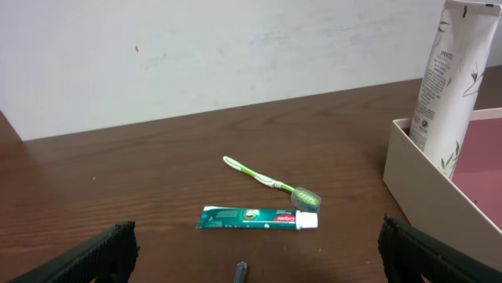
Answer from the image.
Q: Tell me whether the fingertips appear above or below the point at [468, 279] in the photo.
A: above
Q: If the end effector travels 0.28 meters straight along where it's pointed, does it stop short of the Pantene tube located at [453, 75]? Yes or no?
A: no
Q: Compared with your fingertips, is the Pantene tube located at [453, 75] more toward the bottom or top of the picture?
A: top
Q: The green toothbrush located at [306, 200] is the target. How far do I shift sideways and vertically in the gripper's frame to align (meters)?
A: right: 0.064 meters / down: 0.126 meters
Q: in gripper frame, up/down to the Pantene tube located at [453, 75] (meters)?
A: up: 0.030 meters
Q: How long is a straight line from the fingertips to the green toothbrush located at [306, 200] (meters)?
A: 0.224 meters
